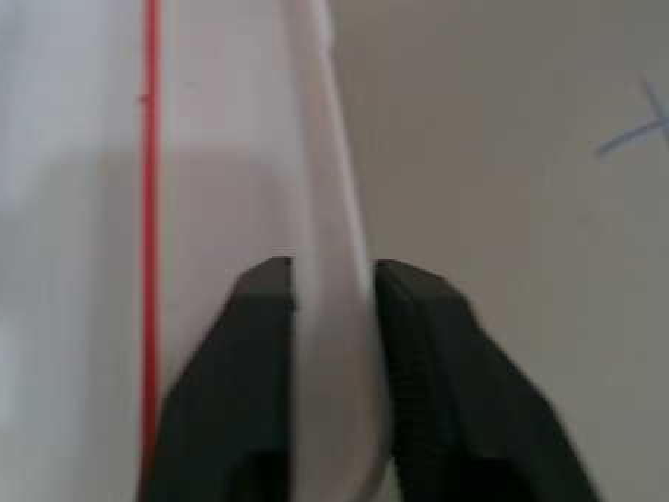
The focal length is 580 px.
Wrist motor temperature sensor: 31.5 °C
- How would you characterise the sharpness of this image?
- The image is blurry and lacks fine detail.
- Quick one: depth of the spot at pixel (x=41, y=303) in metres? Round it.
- 0.11 meters
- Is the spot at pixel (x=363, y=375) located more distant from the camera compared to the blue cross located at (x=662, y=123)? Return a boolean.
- false
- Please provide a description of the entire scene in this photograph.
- Two dark gripper fingers extend from the bottom of the view, on either side of a long, pale, smooth object. A red line runs down the left side of the image over a whitish area. On the right is a pale surface bearing crossed blue marks near the edge of the frame.
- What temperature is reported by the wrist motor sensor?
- The wrist motor sensor reports 31.5 °C.
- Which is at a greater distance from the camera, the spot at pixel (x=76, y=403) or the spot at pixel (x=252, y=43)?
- the spot at pixel (x=252, y=43)
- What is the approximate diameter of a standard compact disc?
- About 12 centimetres
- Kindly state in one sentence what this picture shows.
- The picture shows a close view of dark gripper fingers on either side of a long, pale object, with a red line on the left and blue marks on a pale surface to the right.
